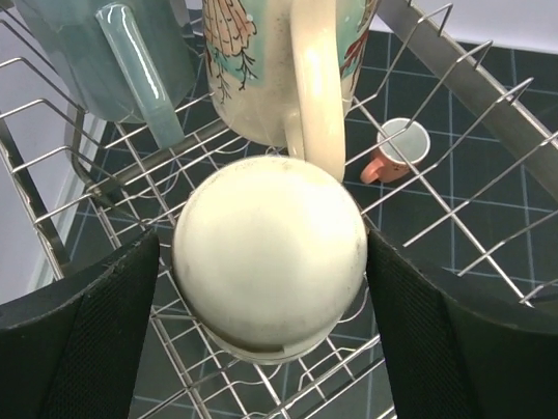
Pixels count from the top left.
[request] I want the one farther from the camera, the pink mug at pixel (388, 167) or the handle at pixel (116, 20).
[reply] pink mug
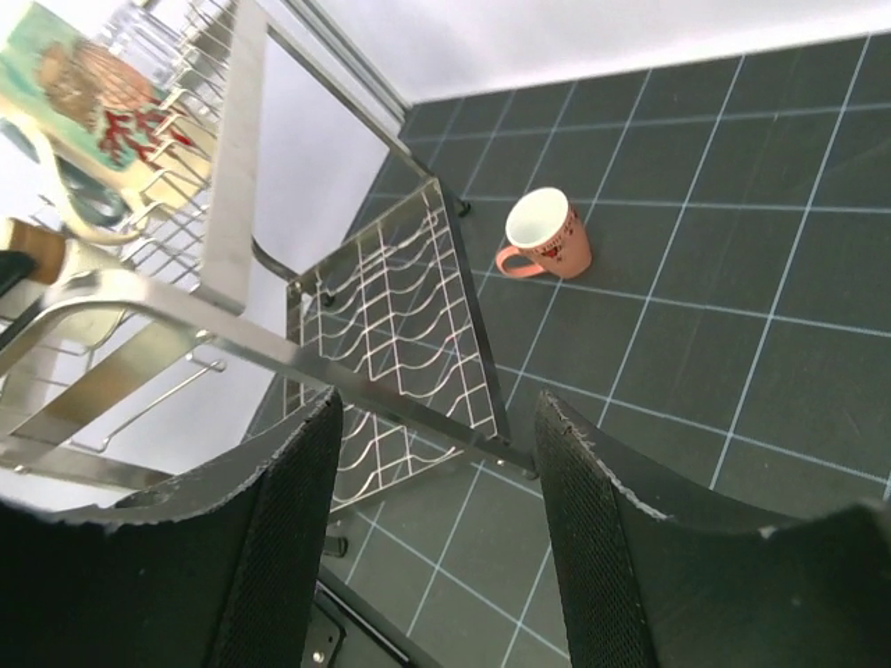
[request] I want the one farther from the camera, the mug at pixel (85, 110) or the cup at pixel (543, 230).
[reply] cup
